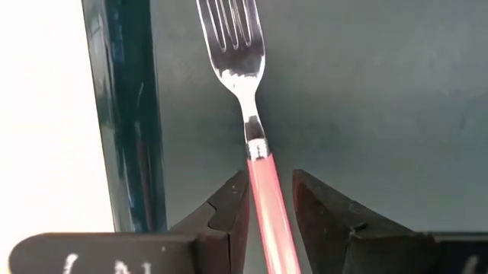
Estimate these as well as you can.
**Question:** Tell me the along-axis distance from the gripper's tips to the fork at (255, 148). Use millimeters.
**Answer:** 23 mm.

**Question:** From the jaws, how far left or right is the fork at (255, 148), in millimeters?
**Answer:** Left by 5 mm.

